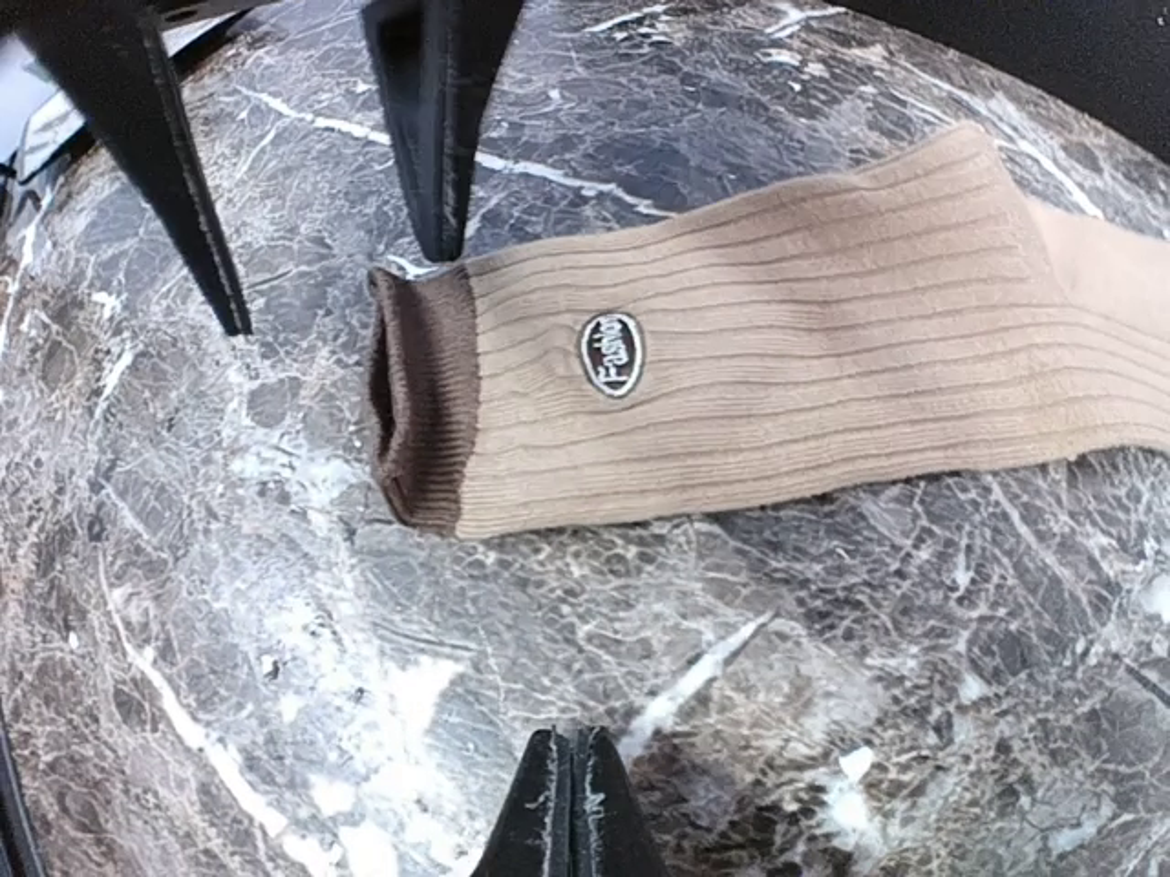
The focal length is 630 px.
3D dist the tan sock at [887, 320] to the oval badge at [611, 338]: 63 mm.
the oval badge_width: 13 mm.
